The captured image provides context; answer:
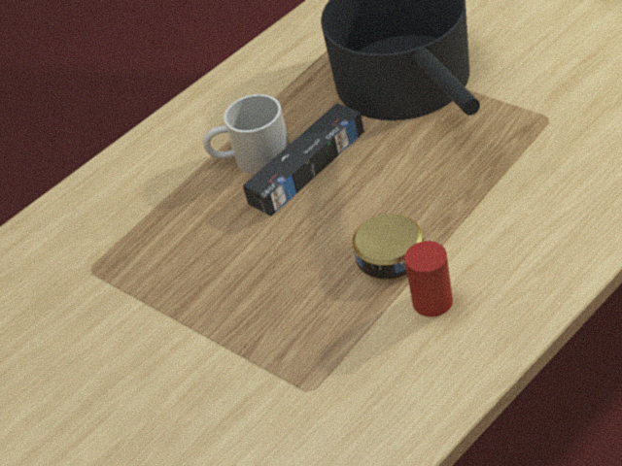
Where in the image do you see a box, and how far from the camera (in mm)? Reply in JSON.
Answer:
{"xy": [303, 159], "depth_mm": 1474}

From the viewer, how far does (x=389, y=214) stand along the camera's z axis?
137.8 cm

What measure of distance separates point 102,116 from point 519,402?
4.377 ft

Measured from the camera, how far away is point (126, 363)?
1.331 m

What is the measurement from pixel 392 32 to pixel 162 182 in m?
0.418

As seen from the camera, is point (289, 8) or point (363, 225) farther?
point (289, 8)

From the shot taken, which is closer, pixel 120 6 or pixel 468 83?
pixel 468 83

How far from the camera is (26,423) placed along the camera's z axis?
1294 millimetres

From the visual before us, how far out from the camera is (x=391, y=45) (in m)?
1.669

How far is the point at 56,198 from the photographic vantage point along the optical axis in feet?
5.133

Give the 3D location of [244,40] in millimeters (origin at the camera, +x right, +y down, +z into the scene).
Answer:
(-173, -502, 2920)

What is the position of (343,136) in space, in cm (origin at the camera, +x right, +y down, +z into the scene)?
(4.4, -13.0, 151.3)

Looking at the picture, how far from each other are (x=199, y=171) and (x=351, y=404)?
1.518 feet

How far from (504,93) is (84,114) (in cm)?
151.9

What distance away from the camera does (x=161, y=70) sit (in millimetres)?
2890

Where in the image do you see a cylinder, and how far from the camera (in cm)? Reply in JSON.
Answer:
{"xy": [429, 279], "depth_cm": 125.2}

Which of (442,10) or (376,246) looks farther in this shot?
(442,10)

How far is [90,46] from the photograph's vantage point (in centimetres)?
302.6

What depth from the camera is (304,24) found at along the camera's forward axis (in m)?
1.753
